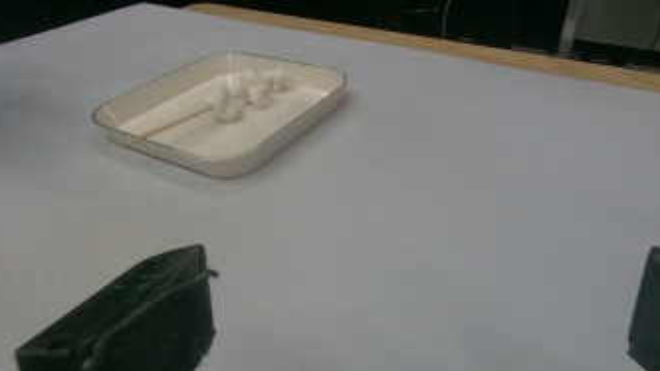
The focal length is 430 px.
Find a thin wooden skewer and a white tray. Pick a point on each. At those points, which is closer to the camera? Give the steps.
Thin wooden skewer: at (205, 110), depth ~ 34.4 cm
White tray: at (197, 143), depth ~ 30.7 cm
Compare the depths: 30.7 < 34.4
Answer: white tray
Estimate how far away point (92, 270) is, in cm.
21.8
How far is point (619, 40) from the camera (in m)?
1.487
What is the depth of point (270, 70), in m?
0.381
